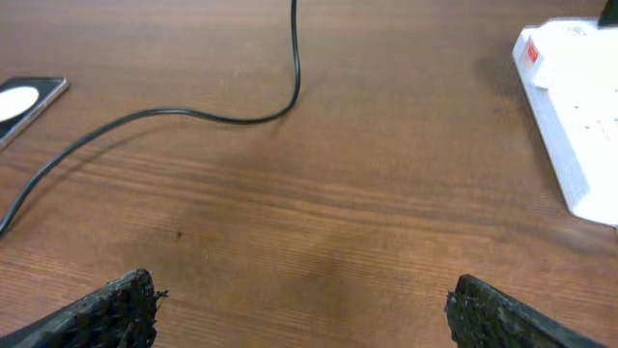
> For alignment with the long thin black charger, what lateral step should the arm take? Use cm.
left: 15.3 centimetres
> For alignment with the white elongated power strip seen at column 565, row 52, what lateral step should the arm take? Use cm.
right: 18.3 centimetres
> Q: Based on the wrist camera image, which vertical direction must the end effector shift to point directly at the white elongated power strip?
up
